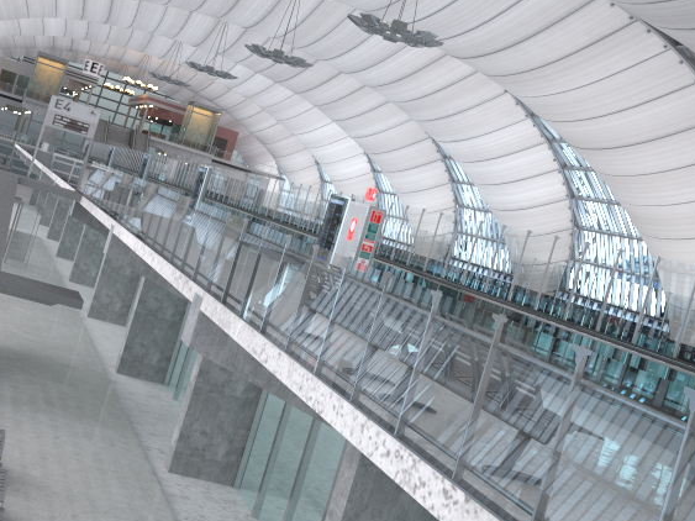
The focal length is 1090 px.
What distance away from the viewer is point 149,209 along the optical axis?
1985 cm

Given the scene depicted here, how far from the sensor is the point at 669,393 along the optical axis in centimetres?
518

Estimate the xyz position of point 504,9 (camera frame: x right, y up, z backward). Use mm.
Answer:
(6995, 11218, -48675)

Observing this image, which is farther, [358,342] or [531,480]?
[358,342]

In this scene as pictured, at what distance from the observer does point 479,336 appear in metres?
7.00

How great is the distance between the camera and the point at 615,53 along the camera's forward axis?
49.6 m

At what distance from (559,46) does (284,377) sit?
4253 centimetres

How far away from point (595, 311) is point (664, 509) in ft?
40.7

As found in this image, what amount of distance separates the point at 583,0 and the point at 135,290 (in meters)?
22.7

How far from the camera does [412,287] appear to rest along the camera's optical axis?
814 cm

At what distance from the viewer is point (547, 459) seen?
235 inches

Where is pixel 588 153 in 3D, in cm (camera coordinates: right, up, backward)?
(1259, 563, -5791)

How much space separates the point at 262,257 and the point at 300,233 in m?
14.9

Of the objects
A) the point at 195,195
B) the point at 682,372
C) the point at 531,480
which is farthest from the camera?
the point at 195,195

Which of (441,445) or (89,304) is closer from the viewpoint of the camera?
(441,445)

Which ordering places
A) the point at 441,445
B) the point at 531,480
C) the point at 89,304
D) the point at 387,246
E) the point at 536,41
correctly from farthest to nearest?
the point at 536,41, the point at 89,304, the point at 387,246, the point at 441,445, the point at 531,480

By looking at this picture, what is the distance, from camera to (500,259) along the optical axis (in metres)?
20.4

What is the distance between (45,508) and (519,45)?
3710 cm

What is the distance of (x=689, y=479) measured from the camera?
492 cm

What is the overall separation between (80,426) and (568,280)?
13.0 metres

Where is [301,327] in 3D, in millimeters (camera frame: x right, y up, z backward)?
(-427, -620, -10214)

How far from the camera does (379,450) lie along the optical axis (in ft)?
26.1
